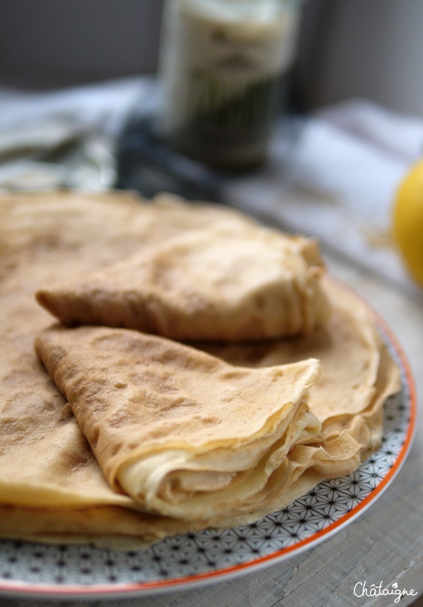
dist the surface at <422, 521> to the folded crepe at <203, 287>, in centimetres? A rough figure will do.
14

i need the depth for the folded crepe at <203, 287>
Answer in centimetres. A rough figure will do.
45

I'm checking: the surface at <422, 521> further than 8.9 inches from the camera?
Yes.

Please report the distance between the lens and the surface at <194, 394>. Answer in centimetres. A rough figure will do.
39

